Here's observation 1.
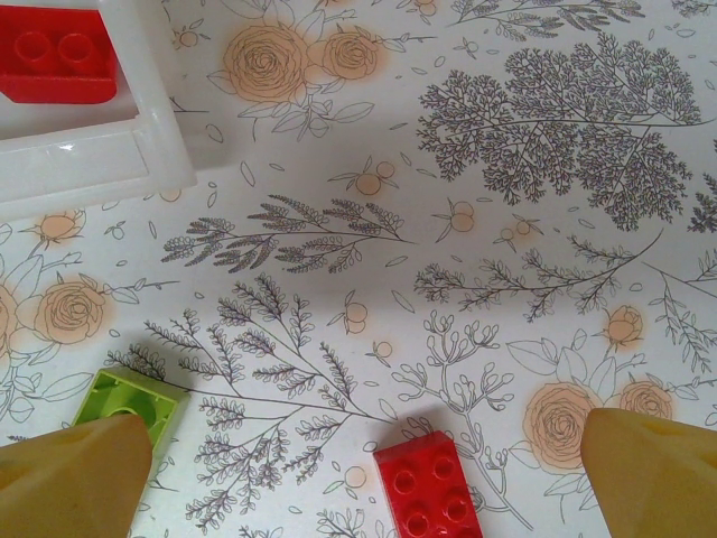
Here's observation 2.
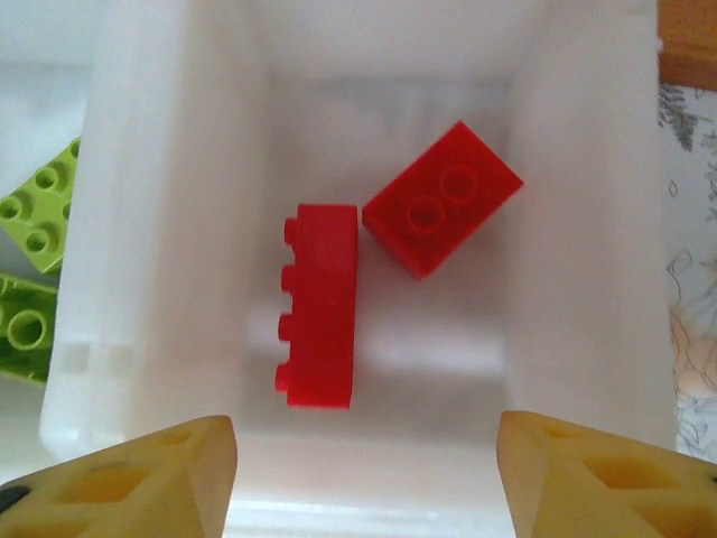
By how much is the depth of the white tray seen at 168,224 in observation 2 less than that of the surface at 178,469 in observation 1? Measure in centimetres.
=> 7.9
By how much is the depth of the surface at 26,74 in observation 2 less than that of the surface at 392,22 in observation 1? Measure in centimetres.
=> 4.0
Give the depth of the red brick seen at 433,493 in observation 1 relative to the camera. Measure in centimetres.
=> 16.8
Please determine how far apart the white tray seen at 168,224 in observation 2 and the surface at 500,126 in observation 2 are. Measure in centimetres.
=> 13.5
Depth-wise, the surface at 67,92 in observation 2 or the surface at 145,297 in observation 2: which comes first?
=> surface at 145,297 in observation 2
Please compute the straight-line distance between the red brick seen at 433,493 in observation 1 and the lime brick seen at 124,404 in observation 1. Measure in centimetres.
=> 12.5
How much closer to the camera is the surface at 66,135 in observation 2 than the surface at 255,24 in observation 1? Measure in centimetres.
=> 3.3
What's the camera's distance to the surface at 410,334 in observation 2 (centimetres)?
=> 16.6
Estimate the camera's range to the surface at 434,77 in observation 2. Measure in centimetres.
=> 17.6
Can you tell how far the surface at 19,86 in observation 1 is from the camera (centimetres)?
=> 17.4
